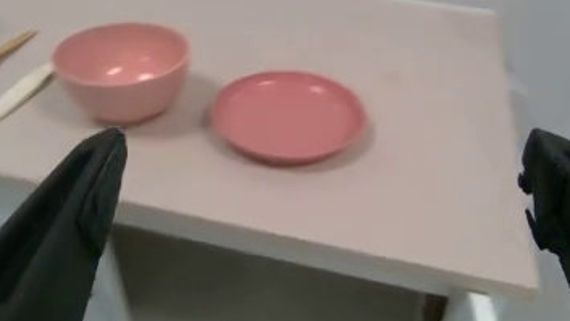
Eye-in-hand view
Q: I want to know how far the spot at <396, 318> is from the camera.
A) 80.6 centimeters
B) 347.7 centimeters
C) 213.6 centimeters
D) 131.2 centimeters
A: A
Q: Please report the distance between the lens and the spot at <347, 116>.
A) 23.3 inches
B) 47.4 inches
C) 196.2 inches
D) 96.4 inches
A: A
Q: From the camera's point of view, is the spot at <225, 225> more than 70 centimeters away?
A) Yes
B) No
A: B
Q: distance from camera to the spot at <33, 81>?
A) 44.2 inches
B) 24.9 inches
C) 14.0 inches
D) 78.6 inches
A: B
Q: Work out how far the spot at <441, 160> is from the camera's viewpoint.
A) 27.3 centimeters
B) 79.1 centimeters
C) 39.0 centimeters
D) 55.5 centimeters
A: D
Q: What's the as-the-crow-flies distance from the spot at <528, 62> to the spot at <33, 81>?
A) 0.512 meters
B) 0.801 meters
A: B
